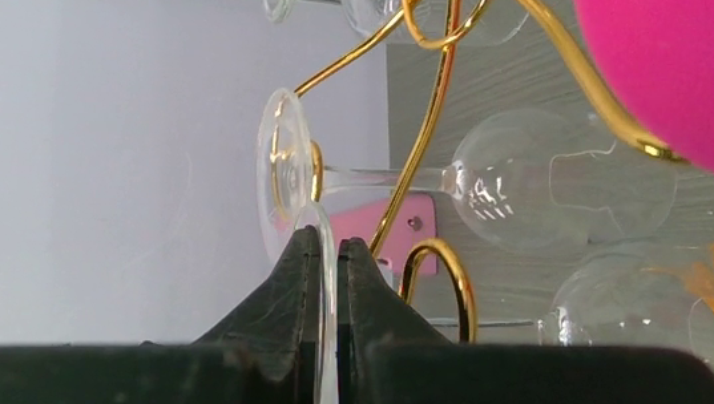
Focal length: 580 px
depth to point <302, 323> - 8.6 centimeters
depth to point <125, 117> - 82.6 centimeters
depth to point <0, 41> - 76.4 centimeters
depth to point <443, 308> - 75.3 centimeters
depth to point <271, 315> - 8.9 centimeters
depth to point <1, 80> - 76.3 centimeters
